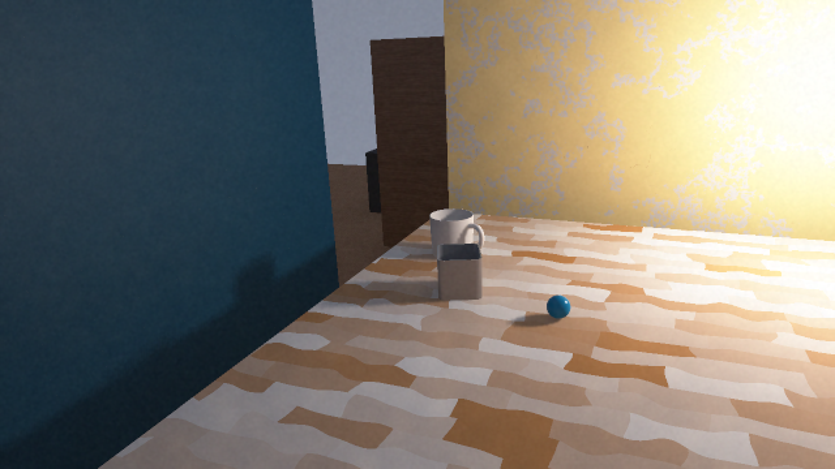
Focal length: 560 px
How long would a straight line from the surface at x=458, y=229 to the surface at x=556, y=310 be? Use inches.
11
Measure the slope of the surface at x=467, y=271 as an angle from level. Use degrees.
90
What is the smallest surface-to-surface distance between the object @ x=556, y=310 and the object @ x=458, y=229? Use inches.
9
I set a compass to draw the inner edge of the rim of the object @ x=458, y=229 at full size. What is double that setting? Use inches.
3
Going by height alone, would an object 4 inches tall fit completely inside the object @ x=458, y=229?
no
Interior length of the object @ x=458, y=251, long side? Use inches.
3
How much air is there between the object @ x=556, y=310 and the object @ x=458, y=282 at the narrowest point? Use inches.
4
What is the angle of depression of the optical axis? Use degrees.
18
